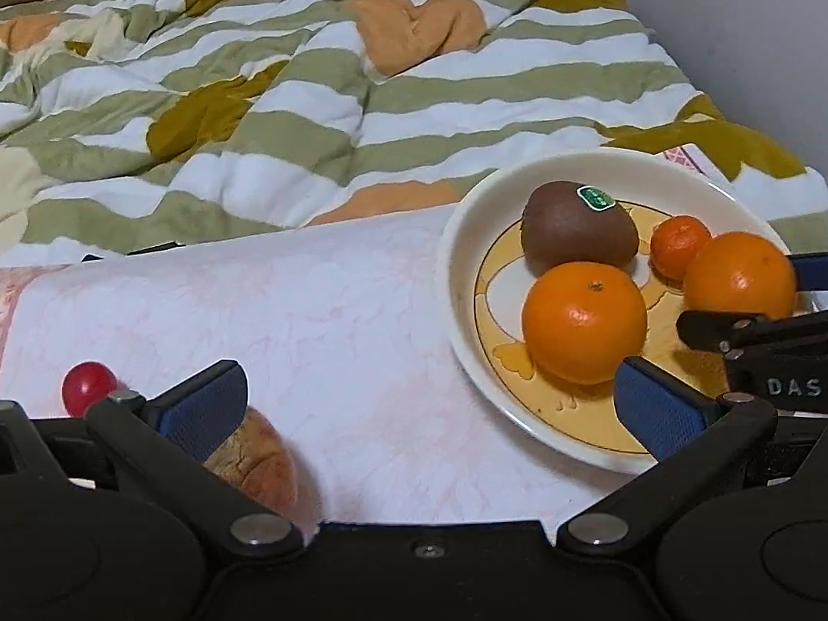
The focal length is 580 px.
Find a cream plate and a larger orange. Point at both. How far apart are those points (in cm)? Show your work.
Cream plate: at (483, 280), depth: about 29.6 cm
Larger orange: at (585, 314), depth: about 23.6 cm
Difference across the image: about 4.0 cm
Depth difference = 29.6 - 23.6 = 6.0 cm
Total distance = sqrt(difference across the image^2 + depth difference^2) = sqrt(4.0^2 + 6.0^2) = 7.2 cm
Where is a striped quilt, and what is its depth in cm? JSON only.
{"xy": [185, 100], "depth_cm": 70.4}
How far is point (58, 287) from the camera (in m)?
0.293
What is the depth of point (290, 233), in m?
0.353
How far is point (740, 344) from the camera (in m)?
0.188
